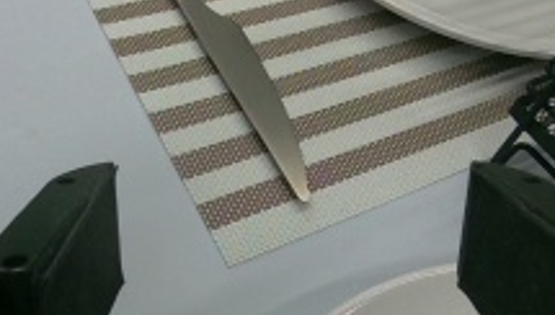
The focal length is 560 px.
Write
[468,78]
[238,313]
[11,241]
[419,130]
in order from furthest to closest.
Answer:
[468,78]
[419,130]
[238,313]
[11,241]

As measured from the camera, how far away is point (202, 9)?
254mm

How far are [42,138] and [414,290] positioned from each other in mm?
140

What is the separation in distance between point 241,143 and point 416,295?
87 millimetres

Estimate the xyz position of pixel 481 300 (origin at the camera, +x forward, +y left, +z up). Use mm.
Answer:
(98, -35, -25)

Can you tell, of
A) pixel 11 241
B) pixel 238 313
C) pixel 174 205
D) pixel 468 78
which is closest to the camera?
pixel 11 241

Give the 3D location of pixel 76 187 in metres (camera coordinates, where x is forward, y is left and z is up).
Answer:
(0.089, 0.033, -0.005)

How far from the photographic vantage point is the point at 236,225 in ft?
0.63

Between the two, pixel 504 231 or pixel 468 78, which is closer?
pixel 504 231

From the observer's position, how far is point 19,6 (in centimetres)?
24.4

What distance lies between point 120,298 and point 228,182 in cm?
5.7

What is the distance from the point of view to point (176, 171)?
0.20 metres

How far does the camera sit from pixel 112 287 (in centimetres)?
9.6

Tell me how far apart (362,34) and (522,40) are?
0.228 ft

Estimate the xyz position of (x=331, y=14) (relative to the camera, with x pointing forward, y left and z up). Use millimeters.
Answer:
(272, -26, 69)

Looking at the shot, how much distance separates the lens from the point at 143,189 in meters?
0.20

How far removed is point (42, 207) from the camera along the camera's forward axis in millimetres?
81

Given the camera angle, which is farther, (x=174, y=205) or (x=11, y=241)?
(x=174, y=205)

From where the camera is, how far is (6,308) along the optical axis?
0.07 metres

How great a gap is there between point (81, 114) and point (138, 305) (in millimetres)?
82

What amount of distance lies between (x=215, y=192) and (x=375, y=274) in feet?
0.20

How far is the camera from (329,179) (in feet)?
0.69

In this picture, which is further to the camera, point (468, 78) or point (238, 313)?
point (468, 78)
